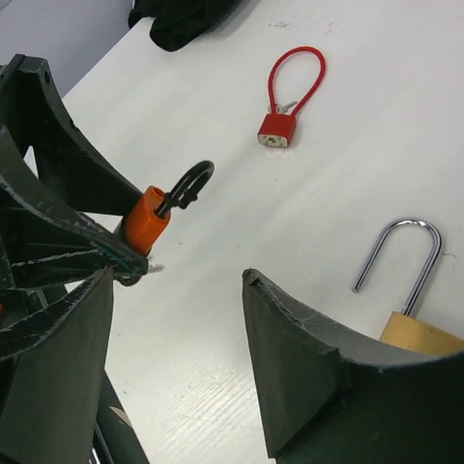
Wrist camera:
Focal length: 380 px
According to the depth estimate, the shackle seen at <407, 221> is 314 millimetres from the camera.
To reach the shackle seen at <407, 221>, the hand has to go right.
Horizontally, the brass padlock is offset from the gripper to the right.
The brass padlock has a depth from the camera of 272 millimetres.
